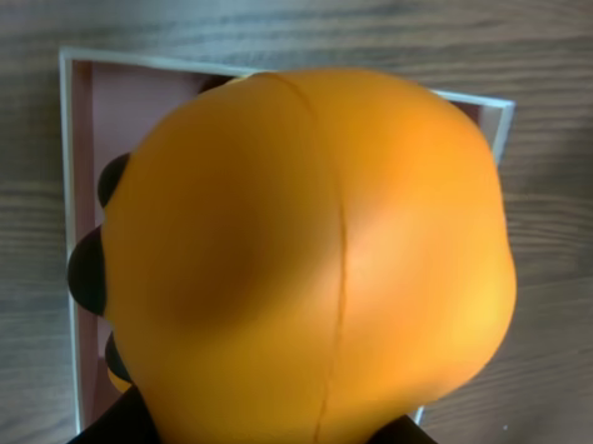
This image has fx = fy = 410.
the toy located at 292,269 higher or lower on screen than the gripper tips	higher
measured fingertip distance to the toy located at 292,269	0.05 meters
